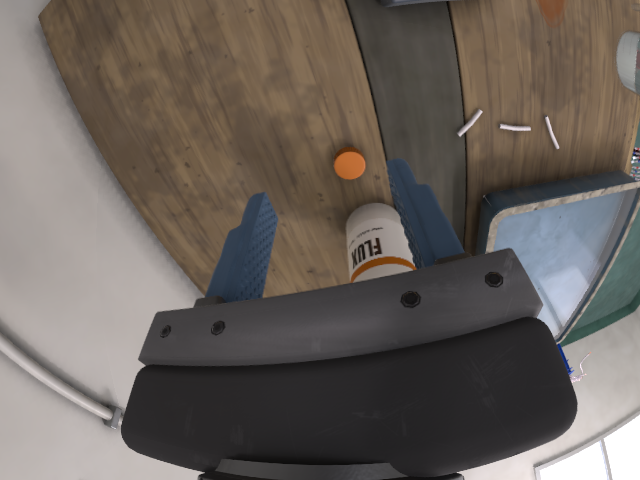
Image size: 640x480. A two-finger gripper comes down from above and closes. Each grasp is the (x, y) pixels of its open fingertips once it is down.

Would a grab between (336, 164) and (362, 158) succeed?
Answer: No

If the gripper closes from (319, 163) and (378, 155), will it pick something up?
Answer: Yes

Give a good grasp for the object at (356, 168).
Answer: [[326, 165], [372, 158]]

